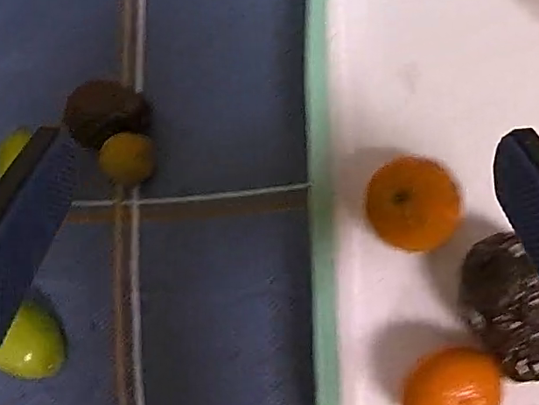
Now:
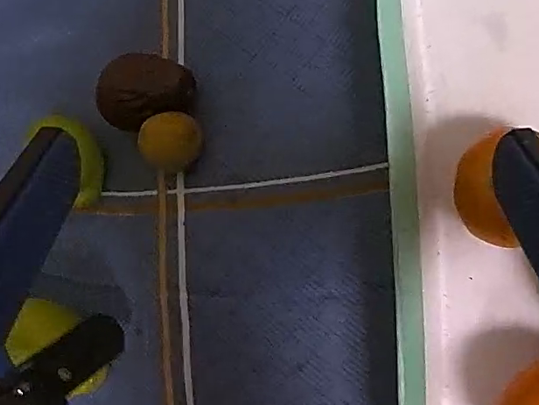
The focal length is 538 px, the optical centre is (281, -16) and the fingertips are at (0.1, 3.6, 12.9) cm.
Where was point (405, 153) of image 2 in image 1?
[324, 176]
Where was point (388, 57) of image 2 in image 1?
[313, 96]
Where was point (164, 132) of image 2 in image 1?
[123, 151]
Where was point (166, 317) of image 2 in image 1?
[119, 312]
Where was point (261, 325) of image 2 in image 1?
[200, 319]
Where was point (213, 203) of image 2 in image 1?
[162, 213]
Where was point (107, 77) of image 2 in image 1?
[74, 100]
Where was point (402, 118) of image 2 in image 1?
[323, 147]
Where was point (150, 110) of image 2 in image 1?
[110, 130]
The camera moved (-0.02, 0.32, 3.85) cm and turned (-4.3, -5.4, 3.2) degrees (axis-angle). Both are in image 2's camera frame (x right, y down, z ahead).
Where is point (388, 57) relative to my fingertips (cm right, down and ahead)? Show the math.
Match in image 1: (313, 96)
Lens distortion: too large to triangulate
Estimated depth ≈ 16.8 cm
Right of the camera = (x - centre x) × depth / focal length = (388 - 281) × 16.8 / 538 = 3.3 cm
Down from the camera = (y - centre y) × depth / focal length = (57 - (-16)) × 16.8 / 538 = 2.3 cm
From the fingertips = (right, down, depth) - fingertips = (3.3, 2.3, 16.8) - (0.1, 3.6, 12.9) = (3.2, -1.3, 3.9) cm
Between the fingers? no
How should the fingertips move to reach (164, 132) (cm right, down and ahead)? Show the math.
Match in image 1: (123, 151)
Lens distortion: too large to triangulate
Estimated depth ≈ 20.3 cm
Right of the camera ≈ -4.6 cm
Down from the camera ≈ 5.8 cm
From the fingertips = (right, down, depth) - fingertips = (-4.6, 5.8, 20.3) - (0.1, 3.6, 12.9) = (-4.7, 2.2, 7.4) cm
Between the fingers? no
